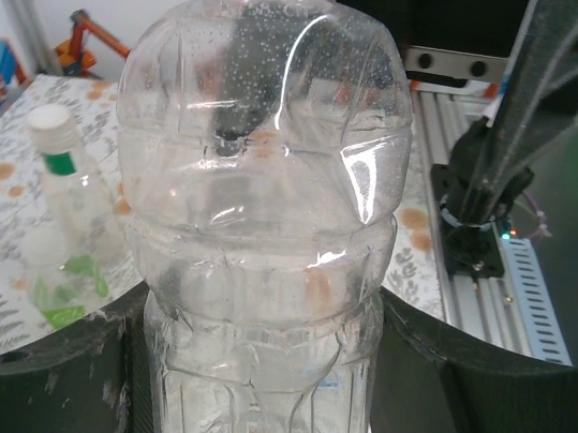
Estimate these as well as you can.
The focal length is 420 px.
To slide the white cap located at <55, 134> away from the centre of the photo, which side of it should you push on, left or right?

right

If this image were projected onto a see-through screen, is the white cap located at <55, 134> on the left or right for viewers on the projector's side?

left

